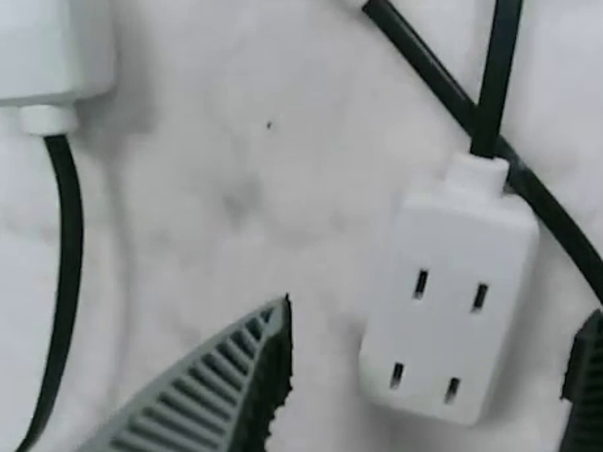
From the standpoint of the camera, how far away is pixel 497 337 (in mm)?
124

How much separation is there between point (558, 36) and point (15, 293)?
13.6 cm

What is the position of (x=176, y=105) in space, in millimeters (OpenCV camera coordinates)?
(-27, -26, 127)

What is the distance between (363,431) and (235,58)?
94mm

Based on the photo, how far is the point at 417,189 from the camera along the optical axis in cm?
12.1

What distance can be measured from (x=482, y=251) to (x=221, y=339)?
0.05m

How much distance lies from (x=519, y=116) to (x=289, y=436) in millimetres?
95

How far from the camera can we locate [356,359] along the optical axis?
0.14m

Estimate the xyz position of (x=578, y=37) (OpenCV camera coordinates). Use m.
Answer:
(0.052, -0.035, 0.110)

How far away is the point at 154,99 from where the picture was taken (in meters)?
0.13

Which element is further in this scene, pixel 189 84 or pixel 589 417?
pixel 189 84

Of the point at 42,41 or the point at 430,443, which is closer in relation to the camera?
the point at 42,41

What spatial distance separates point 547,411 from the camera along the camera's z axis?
13.9 centimetres

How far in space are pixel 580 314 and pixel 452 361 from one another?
0.03 meters

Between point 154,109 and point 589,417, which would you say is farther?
point 154,109

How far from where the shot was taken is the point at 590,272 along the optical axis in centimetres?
12.5

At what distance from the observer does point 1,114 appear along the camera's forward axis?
0.439 ft

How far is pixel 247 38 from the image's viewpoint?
4.69 inches

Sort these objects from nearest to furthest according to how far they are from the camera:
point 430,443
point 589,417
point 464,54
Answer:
1. point 589,417
2. point 464,54
3. point 430,443

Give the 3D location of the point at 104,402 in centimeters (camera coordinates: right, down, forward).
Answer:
(-5.1, 4.6, 15.9)

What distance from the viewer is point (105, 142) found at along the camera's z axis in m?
0.13

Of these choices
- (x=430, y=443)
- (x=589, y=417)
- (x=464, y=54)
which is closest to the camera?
(x=589, y=417)
